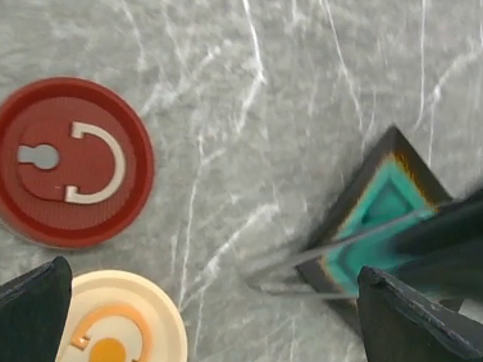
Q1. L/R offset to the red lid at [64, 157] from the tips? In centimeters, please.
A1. 10.9 centimeters to the left

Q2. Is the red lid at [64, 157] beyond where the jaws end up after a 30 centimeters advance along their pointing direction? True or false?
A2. false

